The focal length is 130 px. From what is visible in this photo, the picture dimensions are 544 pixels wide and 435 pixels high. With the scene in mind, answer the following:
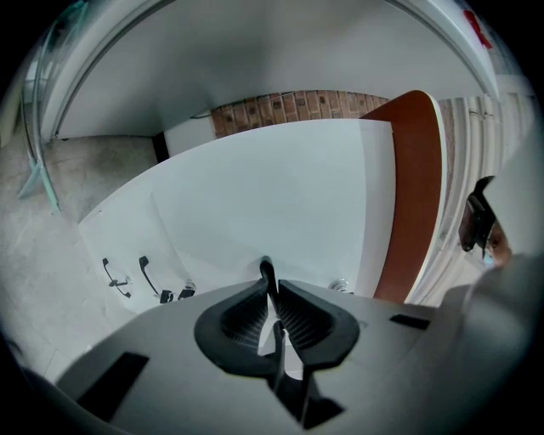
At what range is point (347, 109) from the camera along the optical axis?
0.515 m

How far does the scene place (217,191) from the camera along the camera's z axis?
0.123 m

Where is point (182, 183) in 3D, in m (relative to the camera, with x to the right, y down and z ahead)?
(-0.096, -0.036, 0.119)

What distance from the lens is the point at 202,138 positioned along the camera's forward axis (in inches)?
20.95

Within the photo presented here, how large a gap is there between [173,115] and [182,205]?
606 millimetres

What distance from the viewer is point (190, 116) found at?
0.466 meters

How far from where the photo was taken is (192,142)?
0.530m

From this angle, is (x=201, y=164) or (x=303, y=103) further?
(x=303, y=103)

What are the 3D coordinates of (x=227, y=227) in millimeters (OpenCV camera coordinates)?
(-47, 11, 132)

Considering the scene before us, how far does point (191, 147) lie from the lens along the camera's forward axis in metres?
0.540

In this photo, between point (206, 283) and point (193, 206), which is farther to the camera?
point (206, 283)

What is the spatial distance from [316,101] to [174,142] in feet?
2.480

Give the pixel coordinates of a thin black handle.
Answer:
(267, 271)

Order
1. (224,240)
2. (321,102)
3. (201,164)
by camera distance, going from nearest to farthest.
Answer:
(201,164) < (224,240) < (321,102)

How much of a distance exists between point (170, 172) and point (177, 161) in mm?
15

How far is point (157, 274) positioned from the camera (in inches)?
5.81

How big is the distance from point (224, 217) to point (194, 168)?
0.060 meters

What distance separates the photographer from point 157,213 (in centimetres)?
11.7
